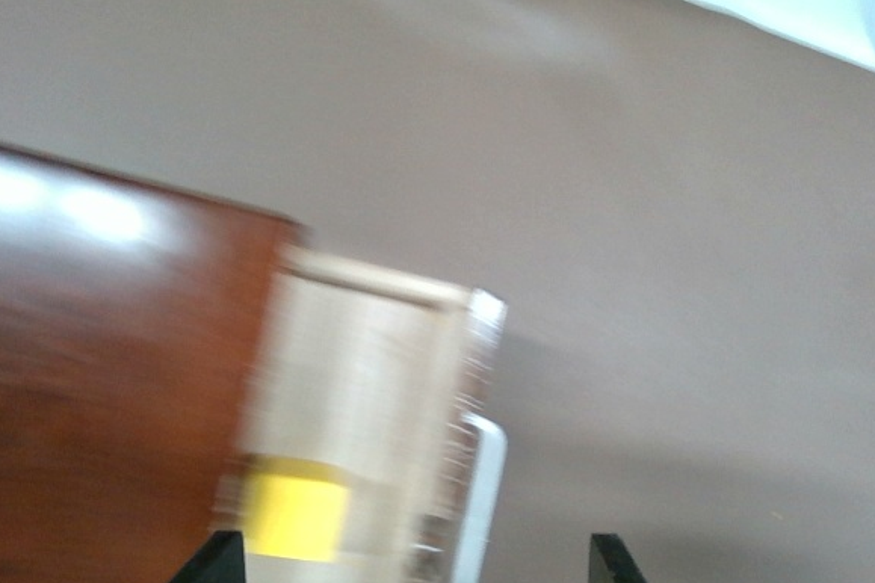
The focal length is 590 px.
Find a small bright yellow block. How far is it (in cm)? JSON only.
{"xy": [295, 502], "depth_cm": 36.8}
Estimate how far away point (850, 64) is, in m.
0.61
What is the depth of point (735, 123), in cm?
58.6
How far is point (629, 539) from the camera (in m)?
0.57
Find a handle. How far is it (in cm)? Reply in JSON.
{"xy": [490, 453], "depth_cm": 54.7}
